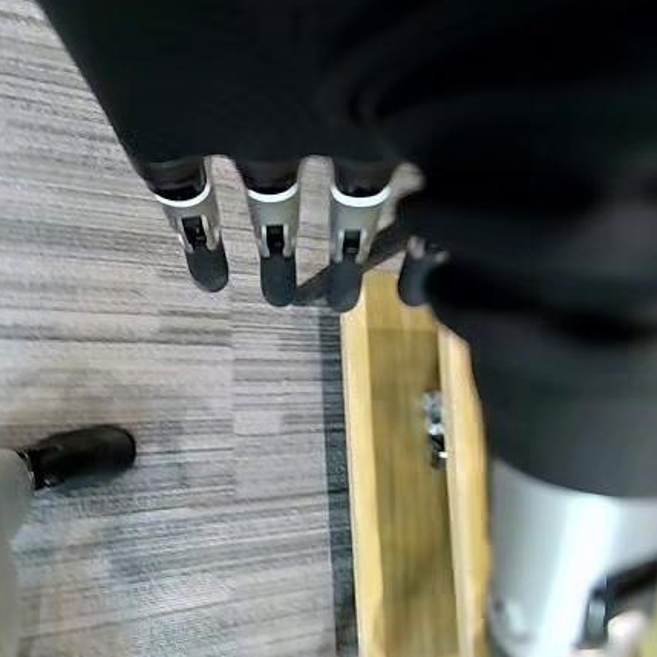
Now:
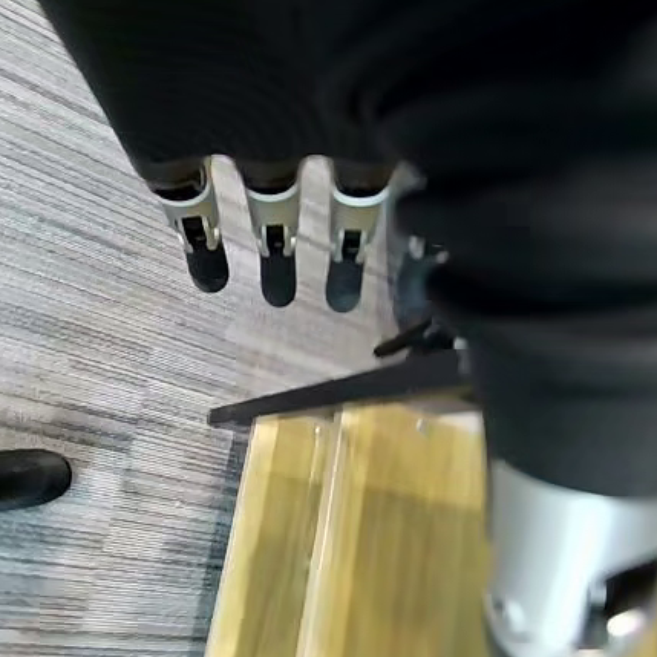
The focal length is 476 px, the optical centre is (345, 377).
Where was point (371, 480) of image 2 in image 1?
hidden
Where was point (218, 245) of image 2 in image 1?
on the gripper
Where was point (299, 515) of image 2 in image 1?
[400, 368]
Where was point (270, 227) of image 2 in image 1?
on the gripper
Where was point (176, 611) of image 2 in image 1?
[308, 473]
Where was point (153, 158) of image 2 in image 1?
on the gripper
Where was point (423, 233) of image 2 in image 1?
on the gripper
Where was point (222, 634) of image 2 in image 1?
[357, 477]
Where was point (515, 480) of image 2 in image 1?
on the gripper
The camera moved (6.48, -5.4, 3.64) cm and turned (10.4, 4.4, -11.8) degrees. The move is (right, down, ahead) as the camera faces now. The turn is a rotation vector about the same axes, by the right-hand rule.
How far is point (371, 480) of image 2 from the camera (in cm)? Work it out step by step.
Same point in image 1: hidden, so can't triangulate
Depth by eye ≈ 39.1 cm
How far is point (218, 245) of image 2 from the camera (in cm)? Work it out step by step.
Same point in image 1: it moves with the camera, so can't triangulate
Depth by eye ≈ 16.5 cm
